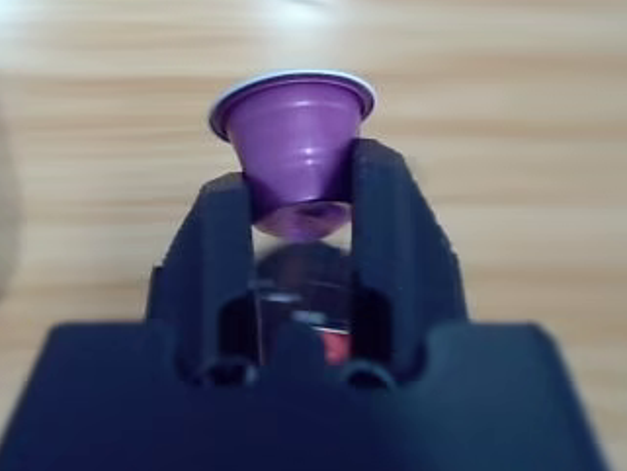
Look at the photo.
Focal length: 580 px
camera-to-small purple capsule at <293, 139> distance ... 11.9 cm.
lens-to-surface at <41, 184> distance ... 41.9 cm.
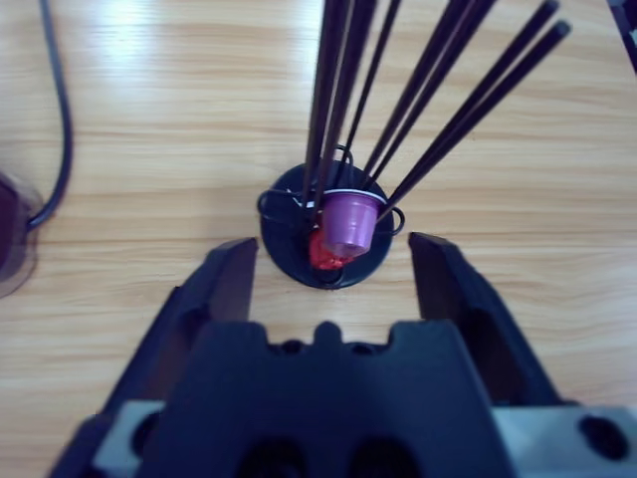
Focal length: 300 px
camera-to-purple capsule at <348, 220> distance ... 13.9 cm.
lens-to-black capsule stand at <290, 245> distance ... 23.8 cm.
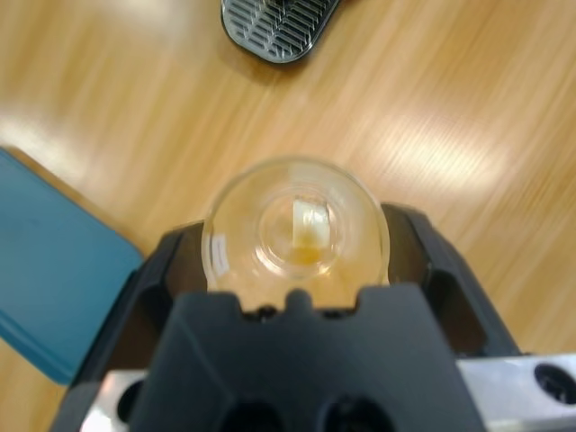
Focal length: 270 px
camera-to-surface at <143, 183> distance ... 25.4 cm.
lens-to-surface at <55, 311> distance ... 27.2 cm.
